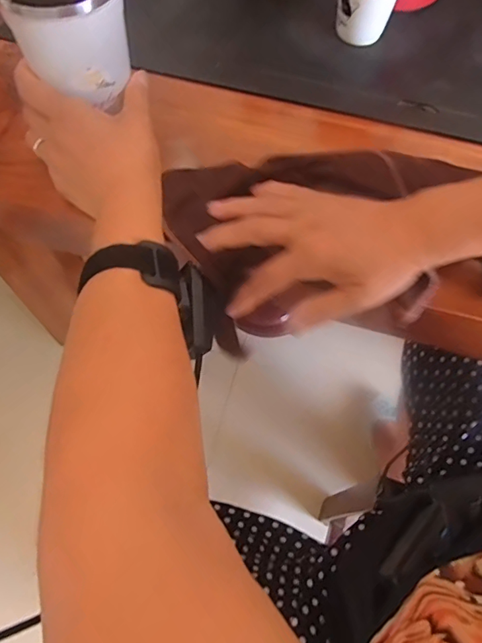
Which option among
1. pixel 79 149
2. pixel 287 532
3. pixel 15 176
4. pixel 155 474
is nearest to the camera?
pixel 155 474

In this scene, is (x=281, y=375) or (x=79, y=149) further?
(x=281, y=375)

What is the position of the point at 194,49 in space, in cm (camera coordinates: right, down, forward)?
(-4.9, -28.2, 45.9)

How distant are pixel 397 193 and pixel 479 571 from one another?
26.6 cm

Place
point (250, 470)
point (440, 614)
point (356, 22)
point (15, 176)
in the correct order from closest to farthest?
point (440, 614)
point (15, 176)
point (356, 22)
point (250, 470)

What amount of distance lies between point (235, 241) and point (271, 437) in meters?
0.68

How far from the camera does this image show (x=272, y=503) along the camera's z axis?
2.909ft

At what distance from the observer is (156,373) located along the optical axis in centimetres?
22.8

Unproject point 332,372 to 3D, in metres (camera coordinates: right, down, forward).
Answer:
(0.196, 0.109, 0.989)

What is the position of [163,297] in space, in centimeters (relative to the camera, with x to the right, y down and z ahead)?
(-4.7, -1.5, 27.6)

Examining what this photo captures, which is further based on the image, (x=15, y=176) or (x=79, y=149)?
(x=15, y=176)

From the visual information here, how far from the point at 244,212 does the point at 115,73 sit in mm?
142

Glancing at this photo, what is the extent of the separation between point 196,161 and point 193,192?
30 mm

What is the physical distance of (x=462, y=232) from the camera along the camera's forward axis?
294 mm

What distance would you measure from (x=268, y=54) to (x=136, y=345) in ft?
1.25

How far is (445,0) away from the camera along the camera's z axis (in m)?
0.48

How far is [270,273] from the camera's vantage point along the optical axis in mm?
328

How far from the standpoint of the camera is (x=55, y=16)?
0.29m

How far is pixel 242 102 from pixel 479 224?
245mm

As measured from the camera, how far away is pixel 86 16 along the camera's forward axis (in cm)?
29.4

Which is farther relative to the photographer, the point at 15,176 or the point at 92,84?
the point at 15,176

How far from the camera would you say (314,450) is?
37.38 inches

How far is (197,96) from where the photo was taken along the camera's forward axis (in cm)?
41.3
